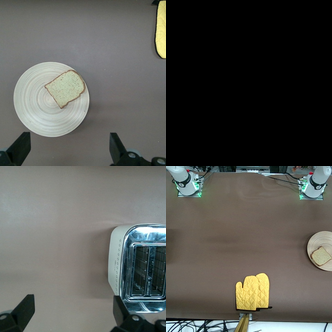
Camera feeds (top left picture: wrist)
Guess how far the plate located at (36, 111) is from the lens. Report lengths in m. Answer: 0.552
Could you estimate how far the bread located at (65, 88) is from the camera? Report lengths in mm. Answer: 519
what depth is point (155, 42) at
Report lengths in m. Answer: 0.549
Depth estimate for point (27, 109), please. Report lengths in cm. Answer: 54.3
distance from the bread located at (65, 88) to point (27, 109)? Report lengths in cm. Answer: 18.5
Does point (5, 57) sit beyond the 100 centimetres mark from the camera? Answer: no
